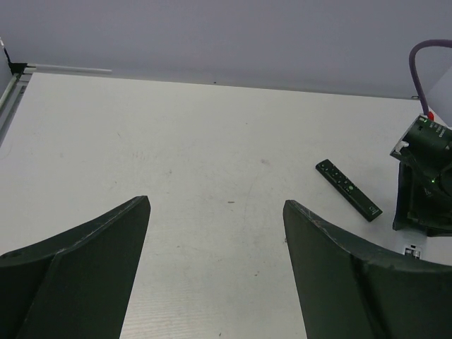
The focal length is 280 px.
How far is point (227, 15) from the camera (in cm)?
61.3
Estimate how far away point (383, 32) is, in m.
0.701
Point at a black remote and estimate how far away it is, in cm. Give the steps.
Position in the image: (350, 192)
Endpoints: (319, 162), (376, 217)
Apparent size = sqrt((376 - 319)^2 + (217 - 162)^2) = 79 px
Real size ≈ 14.9 cm
Distance from the camera = focal length * real size / apparent size = 280 * 14.9 / 79 = 52.8 cm
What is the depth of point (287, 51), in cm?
70.9
